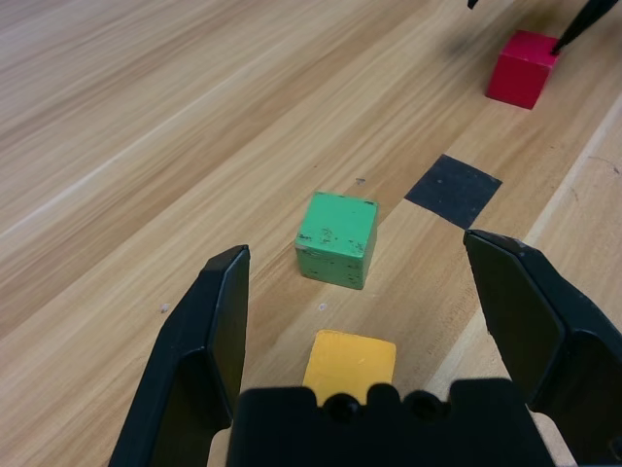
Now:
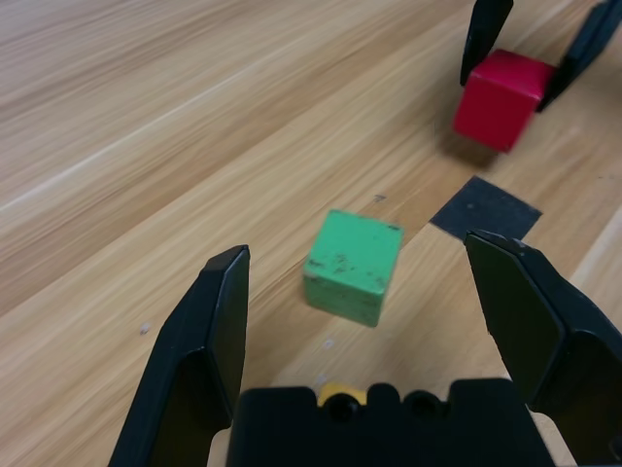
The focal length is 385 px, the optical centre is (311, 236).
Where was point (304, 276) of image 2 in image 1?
[296, 249]
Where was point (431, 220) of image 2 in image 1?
[406, 196]
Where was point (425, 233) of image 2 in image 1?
[401, 208]
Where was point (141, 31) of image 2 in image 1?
[133, 49]
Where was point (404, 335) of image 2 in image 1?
[387, 294]
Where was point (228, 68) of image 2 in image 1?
[216, 77]
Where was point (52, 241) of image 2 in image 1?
[76, 242]
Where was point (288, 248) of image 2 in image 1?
[282, 231]
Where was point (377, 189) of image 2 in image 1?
[357, 173]
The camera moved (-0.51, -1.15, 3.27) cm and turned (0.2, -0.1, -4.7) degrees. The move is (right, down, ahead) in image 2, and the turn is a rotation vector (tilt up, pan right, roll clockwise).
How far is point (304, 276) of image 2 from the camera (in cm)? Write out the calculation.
In image 1: (296, 249)
Lens distortion: small
With the camera's turn undone = (296, 249) rotated by (-0.2, 0.1, 4.7) degrees = (296, 249)
Shift in y = 249 - 276 = -27 px
Pixels from centre = 249 - 236 = 13 px
Depth = (focal length · move down - pixels from centre · move ahead) / shift = (385 · (-1.15) - 13 · 3.27) / (-27) = (-442.75 - 42.51) / (-27) = -485.26 / (-27) = 18.0 cm
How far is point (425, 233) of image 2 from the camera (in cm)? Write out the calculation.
In image 1: (401, 208)
Lens distortion: small
With the camera's turn undone = (401, 208) rotated by (-0.2, 0.1, 4.7) degrees = (404, 217)
Shift in x = 404 - 425 = -21 px
Pixels from centre = 404 - 311 = 93 px
Depth = (focal length · move right - pixels from centre · move ahead) / shift = (385 · (-0.51) - 93 · 3.27) / (-21) = (-196.35 - 304.11) / (-21) = -500.46 / (-21) = 23.8 cm
